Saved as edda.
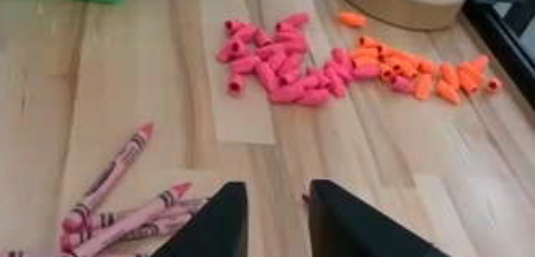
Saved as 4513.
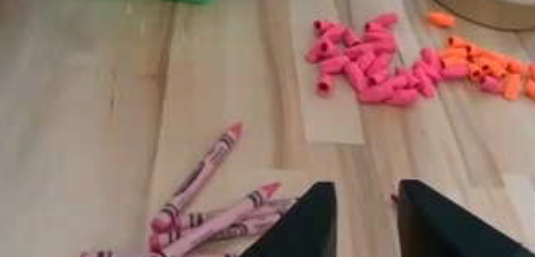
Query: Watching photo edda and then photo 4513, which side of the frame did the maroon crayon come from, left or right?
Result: left
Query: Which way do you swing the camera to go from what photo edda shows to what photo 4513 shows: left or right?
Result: left
